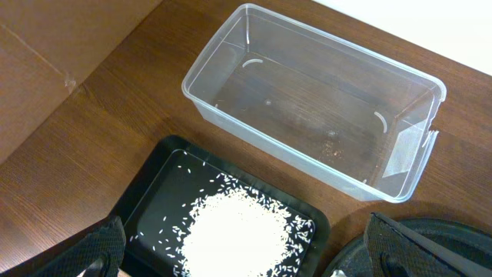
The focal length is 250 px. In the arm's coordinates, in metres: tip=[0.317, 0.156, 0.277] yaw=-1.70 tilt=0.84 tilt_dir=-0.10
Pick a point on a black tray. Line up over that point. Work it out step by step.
Black tray: at (164, 188)
Going straight down, the gripper lands at: (251, 236)
Error right in the image ≈ -0.135 m
Error up in the image ≈ 0.069 m
Image right, in the arm's axes = (cos(yaw), sin(yaw)) = (cos(-1.70), sin(-1.70)) = (-0.129, -0.992)
Image up, in the arm's axes = (-sin(yaw), cos(yaw)) = (0.992, -0.129)
Move = error right * image right + error up * image up = -0.135 * (-0.129, -0.992) + 0.069 * (0.992, -0.129) = (0.086, 0.125) m
Target = tip + move = (0.317, 0.156) + (0.086, 0.125) = (0.403, 0.281) m
Distance to move = sqrt(0.086^2 + 0.125^2) = 0.152 m
Lined up to begin with (within 0.02 m)? 0.152 >= 0.02, so no
